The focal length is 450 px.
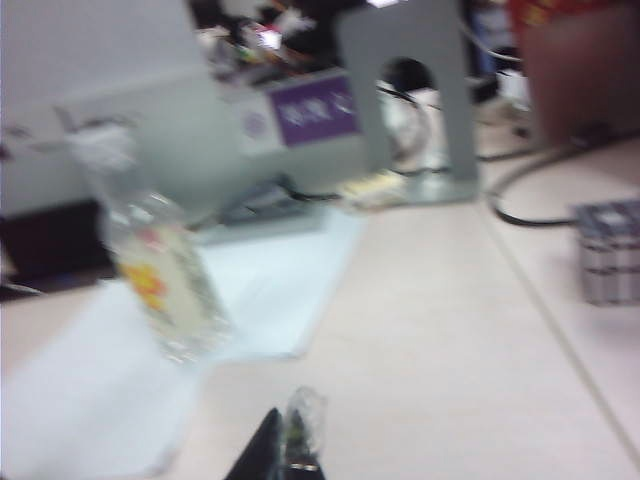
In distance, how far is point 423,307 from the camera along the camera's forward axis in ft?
1.295

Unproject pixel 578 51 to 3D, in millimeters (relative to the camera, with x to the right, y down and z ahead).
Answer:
(322, -239, 582)

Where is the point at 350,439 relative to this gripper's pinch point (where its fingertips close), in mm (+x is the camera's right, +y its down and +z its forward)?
(25, 92, 198)

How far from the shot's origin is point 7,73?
84.7 cm

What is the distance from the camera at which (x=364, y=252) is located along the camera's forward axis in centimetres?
50.7

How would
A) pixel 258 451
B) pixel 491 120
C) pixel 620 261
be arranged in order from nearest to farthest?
1. pixel 258 451
2. pixel 620 261
3. pixel 491 120

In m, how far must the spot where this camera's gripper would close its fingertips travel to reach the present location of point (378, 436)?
0.218

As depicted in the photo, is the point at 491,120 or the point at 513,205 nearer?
the point at 513,205

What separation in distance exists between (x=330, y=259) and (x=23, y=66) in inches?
28.40

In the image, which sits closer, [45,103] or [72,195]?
[72,195]

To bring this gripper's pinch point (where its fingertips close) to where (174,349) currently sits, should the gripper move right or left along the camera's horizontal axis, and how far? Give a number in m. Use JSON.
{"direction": "left", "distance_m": 0.125}

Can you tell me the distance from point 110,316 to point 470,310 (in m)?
0.396

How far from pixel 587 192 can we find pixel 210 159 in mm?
494

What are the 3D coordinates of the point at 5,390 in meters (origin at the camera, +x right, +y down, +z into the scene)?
(-0.312, 0.148, 0.442)

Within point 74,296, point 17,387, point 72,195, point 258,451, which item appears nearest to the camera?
point 258,451

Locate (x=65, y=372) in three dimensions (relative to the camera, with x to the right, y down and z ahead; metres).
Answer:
(-0.253, 0.130, 0.444)

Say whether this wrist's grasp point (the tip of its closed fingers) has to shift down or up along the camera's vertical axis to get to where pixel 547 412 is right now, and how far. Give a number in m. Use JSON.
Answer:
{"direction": "down", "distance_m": 0.068}

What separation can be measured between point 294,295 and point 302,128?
27.4 centimetres

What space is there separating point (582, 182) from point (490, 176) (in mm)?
113

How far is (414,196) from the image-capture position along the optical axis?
605 mm

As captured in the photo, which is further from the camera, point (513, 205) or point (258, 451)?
point (513, 205)

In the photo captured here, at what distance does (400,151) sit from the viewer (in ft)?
2.606

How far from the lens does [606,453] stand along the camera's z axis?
0.244 meters

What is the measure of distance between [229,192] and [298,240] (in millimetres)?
179

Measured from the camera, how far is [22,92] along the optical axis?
2.818 feet

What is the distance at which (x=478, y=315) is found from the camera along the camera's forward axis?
0.368 meters

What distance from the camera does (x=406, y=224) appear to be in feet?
1.789
